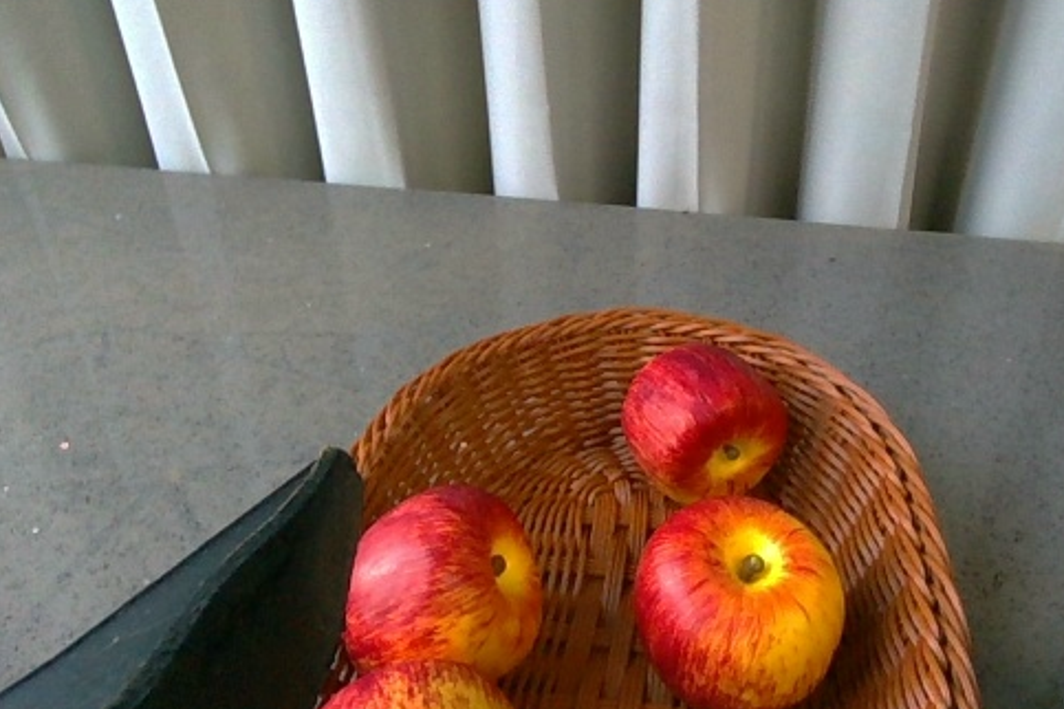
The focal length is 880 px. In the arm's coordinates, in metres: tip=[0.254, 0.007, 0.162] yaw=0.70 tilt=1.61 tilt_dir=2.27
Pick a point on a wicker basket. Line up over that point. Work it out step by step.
Wicker basket: pixel (514, 415)
Going straight down, the gripper lands: below the image
Gap right in the image ≈ -0.057 m
Gap up in the image ≈ 0.273 m
Image right, in the arm's axes = (cos(yaw), sin(yaw)) = (cos(0.70), sin(0.70)) = (0.765, 0.644)
Image up, in the arm's axes = (-sin(yaw), cos(yaw)) = (-0.644, 0.765)
Move = gap right · image right + gap up · image up = -0.057 · (0.765, 0.644) + 0.273 · (-0.644, 0.765) = (-0.219, 0.172) m
Target = tip + move = (0.254, 0.007) + (-0.219, 0.172) = (0.035, 0.179) m
Length of the move = √((-0.219)² + 0.172²) = 0.278 m
Already lined up (within 0.02 m)? 0.278 ≥ 0.02, so no
